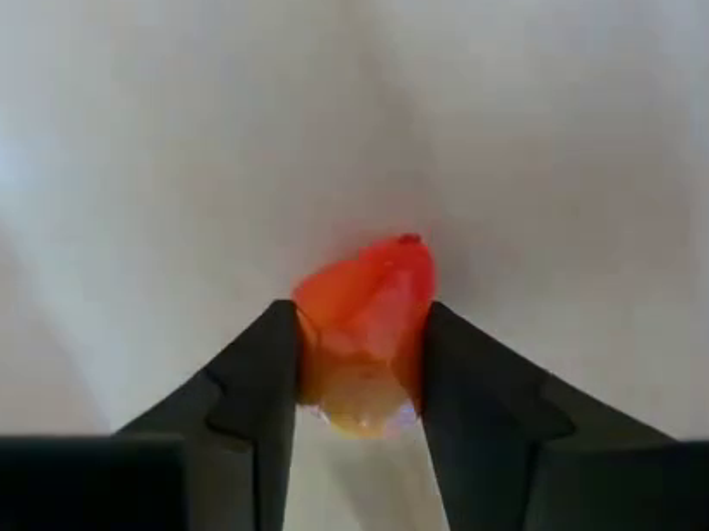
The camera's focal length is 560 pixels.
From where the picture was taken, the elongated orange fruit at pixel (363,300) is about 3.7 in away.
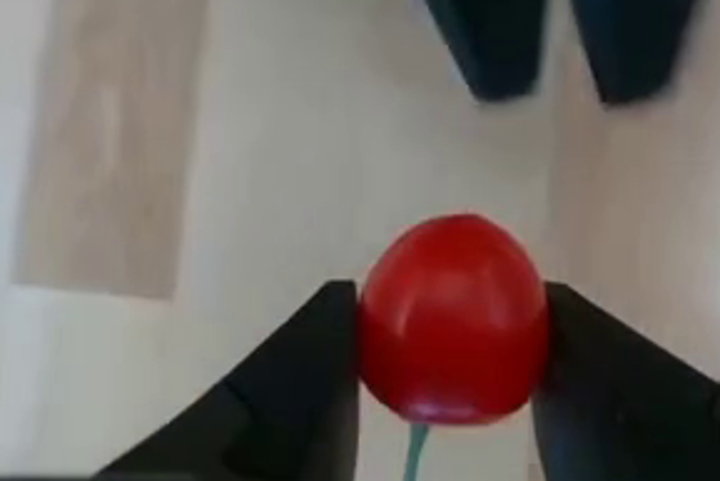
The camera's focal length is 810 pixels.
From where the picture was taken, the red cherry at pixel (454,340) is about 3.5 in away.
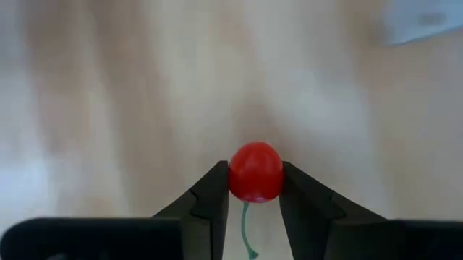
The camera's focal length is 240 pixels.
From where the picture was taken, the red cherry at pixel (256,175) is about 3.5 in away.
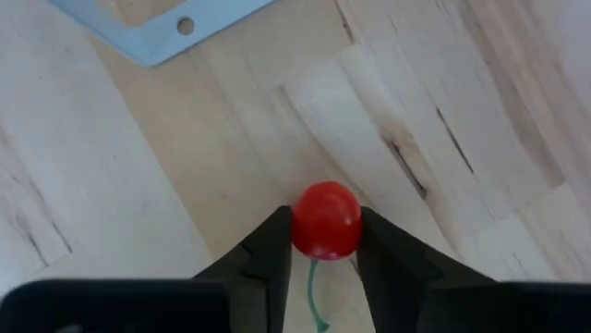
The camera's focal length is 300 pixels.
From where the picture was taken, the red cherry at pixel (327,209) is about 3.6 in away.
